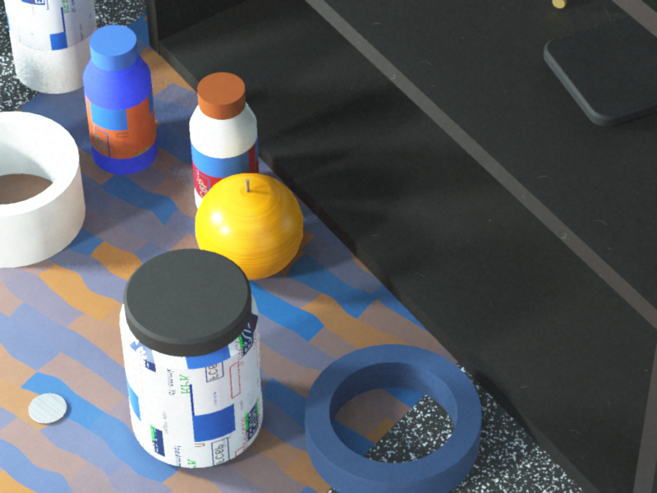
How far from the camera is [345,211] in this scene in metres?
1.403

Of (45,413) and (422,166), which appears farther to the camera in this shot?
(422,166)

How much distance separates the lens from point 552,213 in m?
1.152

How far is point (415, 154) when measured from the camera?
4.721ft

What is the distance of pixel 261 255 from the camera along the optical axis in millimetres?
1343

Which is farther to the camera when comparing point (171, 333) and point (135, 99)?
point (135, 99)

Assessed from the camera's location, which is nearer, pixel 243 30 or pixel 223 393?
pixel 223 393

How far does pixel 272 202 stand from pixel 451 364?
0.153m

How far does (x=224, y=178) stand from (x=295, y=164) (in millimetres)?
77

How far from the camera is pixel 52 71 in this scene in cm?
148.6

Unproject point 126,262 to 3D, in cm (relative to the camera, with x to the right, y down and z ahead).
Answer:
(-13.0, 1.0, 139.3)

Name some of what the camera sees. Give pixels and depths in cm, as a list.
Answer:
- coin (48, 408): 130.9 cm

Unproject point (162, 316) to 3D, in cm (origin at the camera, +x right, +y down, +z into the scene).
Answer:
(-9.3, 3.9, 120.6)

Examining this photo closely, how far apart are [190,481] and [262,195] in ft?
0.619

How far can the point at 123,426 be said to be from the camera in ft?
4.271

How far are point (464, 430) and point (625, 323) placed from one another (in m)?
0.139

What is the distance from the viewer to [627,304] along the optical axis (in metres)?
1.347

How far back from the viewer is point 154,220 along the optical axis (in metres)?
1.418
